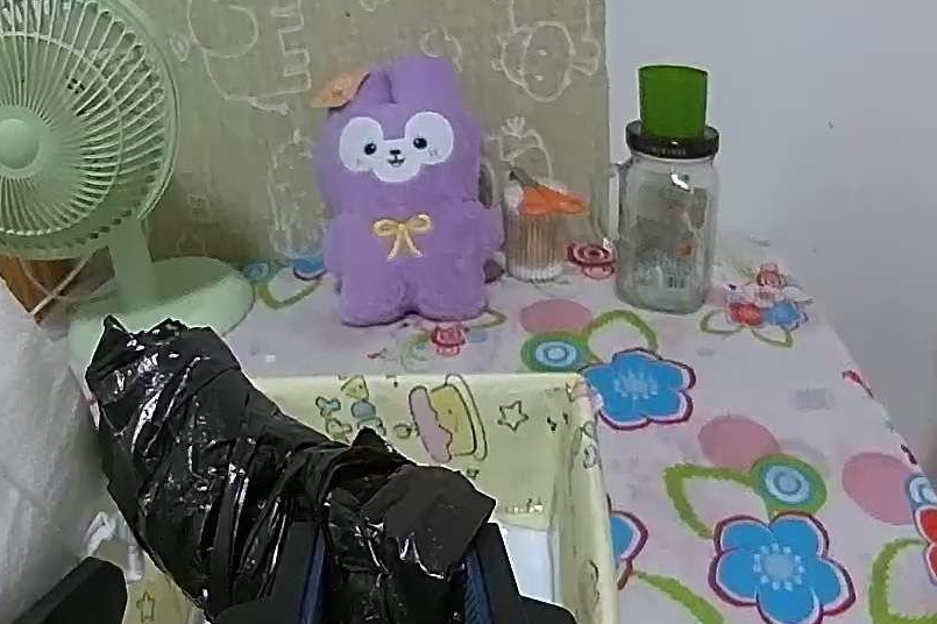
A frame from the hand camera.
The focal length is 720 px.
Camera-wise, the purple plush toy or the green desk fan, which is closer? Answer: The green desk fan.
Find the true width of the purple plush toy. [cm] Answer: 12.2 cm.
how far between the purple plush toy located at <412, 238> and the green lid located at <672, 96>
[cm] Answer: 22.0 cm.
